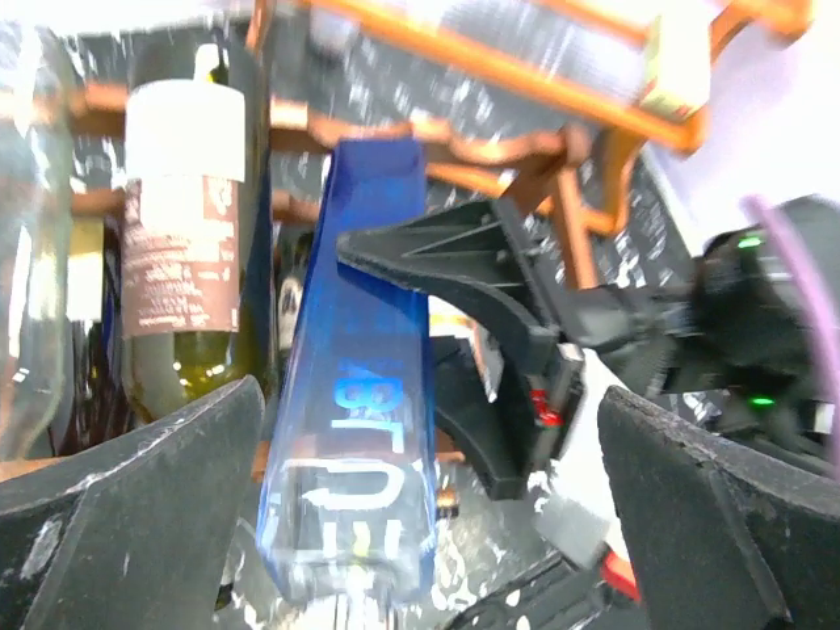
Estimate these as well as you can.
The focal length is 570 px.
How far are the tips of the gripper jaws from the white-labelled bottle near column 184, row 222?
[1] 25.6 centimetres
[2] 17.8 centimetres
2
